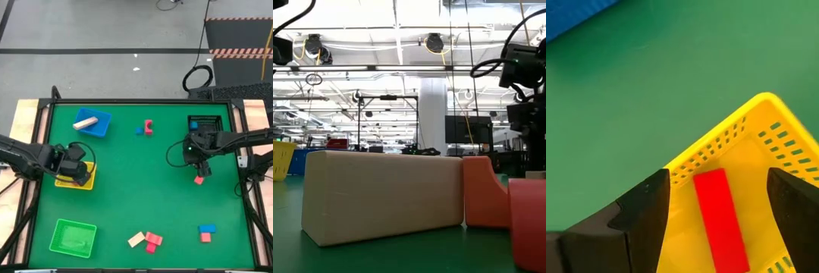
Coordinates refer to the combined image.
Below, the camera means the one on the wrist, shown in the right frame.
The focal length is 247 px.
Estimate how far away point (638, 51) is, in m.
0.21
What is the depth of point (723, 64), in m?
0.20
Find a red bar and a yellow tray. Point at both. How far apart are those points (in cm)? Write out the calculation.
Red bar: at (717, 219), depth ≈ 17.0 cm
Yellow tray: at (793, 151), depth ≈ 16.2 cm
Offset in the image plane ≈ 6.8 cm
Depth offset = 17.0 − 16.2 = 0.8 cm
Total distance = √(offset in the image plane² + depth offset²) = √(6.8² + 0.8²) = 6.8 cm
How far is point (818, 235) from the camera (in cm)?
6.8
